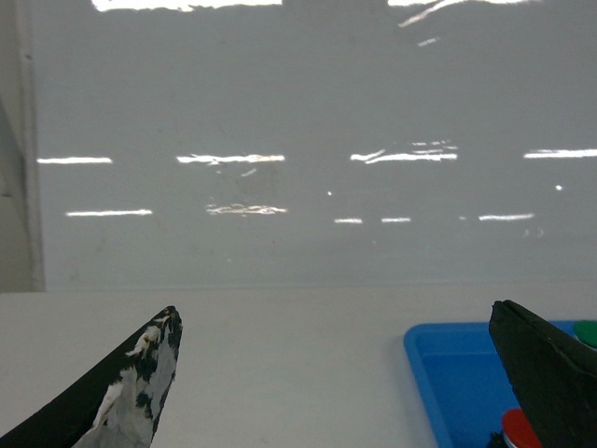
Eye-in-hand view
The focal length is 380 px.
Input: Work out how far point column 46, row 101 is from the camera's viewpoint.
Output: About 54.5 centimeters
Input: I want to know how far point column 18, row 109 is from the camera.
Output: About 55.6 centimeters
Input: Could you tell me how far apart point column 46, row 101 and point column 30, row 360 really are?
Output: About 36.0 centimeters
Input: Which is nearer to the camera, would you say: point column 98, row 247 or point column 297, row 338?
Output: Point column 297, row 338
